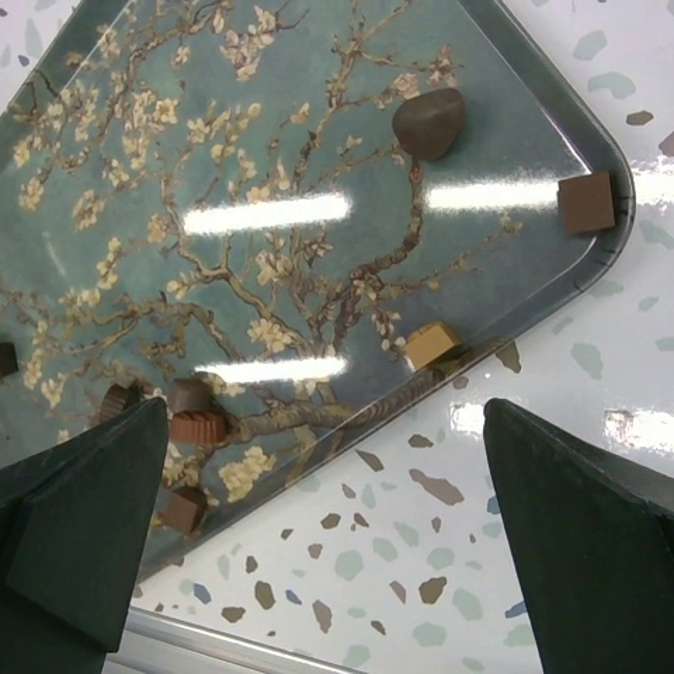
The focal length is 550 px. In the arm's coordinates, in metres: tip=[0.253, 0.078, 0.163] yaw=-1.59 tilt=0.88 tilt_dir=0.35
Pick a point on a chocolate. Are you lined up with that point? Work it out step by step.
Chocolate: pixel (428, 120)
Going straight down, the gripper lands at: (433, 363)
Gap right in the picture ≈ 0.000 m
Gap up in the picture ≈ 0.111 m
Picture right, in the arm's axes = (cos(yaw), sin(yaw)) = (cos(-1.59), sin(-1.59)) = (-0.019, -1.000)
Picture up, in the arm's axes = (-sin(yaw), cos(yaw)) = (1.000, -0.019)
Move = gap right × picture right + gap up × picture up = 0.000 × (-0.019, -1.000) + 0.111 × (1.000, -0.019) = (0.111, -0.002) m
Target = tip + move = (0.253, 0.078) + (0.111, -0.002) = (0.364, 0.076) m
Length of the move = √(0.111² + (-0.002)²) = 0.111 m
Lined up (within 0.02 m)? 0.111 ≥ 0.02, so no
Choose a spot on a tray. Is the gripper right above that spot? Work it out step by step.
Tray: pixel (193, 200)
Going straight down, the gripper lands at: (433, 363)
Gap right in the picture ≈ -0.148 m
Gap up in the picture ≈ 0.090 m
Picture right, in the arm's axes = (cos(yaw), sin(yaw)) = (cos(-1.59), sin(-1.59)) = (-0.019, -1.000)
Picture up, in the arm's axes = (-sin(yaw), cos(yaw)) = (1.000, -0.019)
Move = gap right × picture right + gap up × picture up = -0.148 × (-0.019, -1.000) + 0.090 × (1.000, -0.019) = (0.093, 0.146) m
Target = tip + move = (0.253, 0.078) + (0.093, 0.146) = (0.346, 0.224) m
Length of the move = √(0.093² + 0.146²) = 0.173 m
Lined up (within 0.02 m)? 0.173 ≥ 0.02, so no
